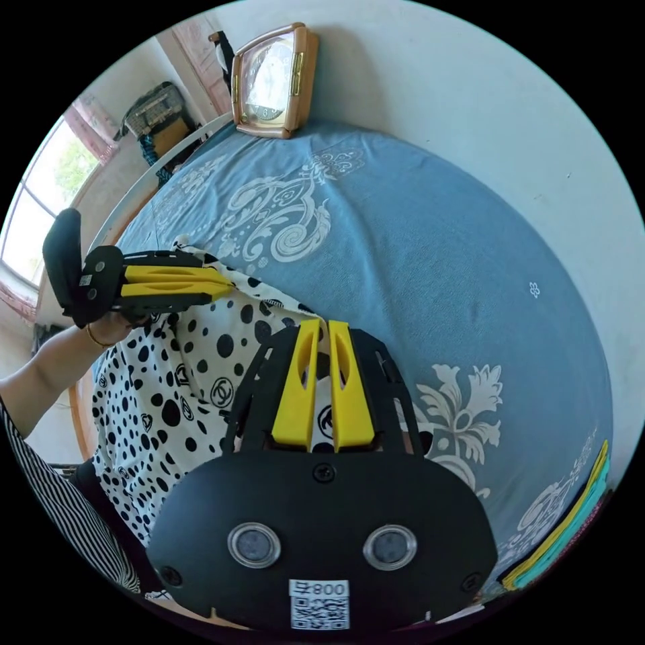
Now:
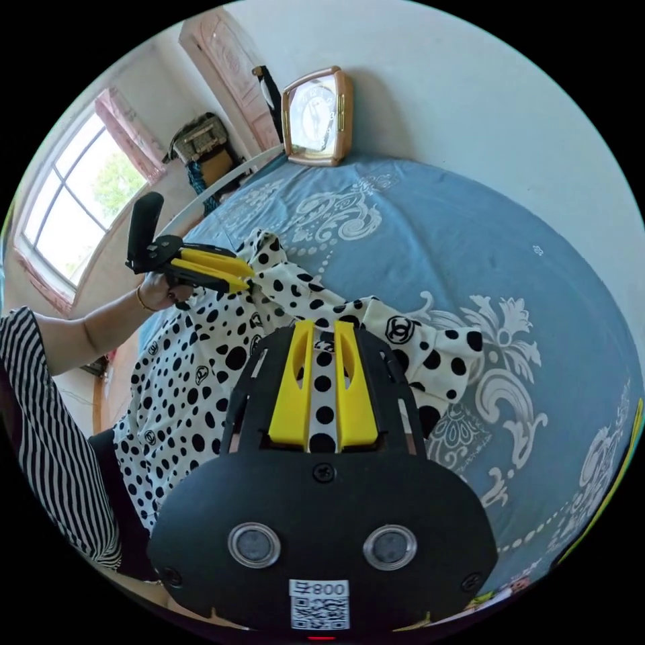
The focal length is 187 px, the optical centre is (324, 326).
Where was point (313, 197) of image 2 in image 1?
[251, 184]
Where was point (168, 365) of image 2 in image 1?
[118, 403]
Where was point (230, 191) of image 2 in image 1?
[180, 164]
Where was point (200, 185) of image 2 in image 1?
[152, 158]
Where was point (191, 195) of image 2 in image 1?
[142, 170]
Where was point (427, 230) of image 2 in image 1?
[392, 252]
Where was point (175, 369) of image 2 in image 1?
[125, 408]
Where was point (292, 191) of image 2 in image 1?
[229, 174]
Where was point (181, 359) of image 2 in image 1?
[127, 399]
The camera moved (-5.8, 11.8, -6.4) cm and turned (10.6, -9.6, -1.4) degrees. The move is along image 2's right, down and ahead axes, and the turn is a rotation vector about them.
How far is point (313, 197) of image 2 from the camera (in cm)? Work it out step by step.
Same point in image 1: (251, 184)
Lens distortion: too large to triangulate
Estimated depth ≈ 44.1 cm
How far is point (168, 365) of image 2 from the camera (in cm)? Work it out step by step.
Same point in image 1: (118, 403)
Lens distortion: too large to triangulate
Estimated depth ≈ 33.9 cm
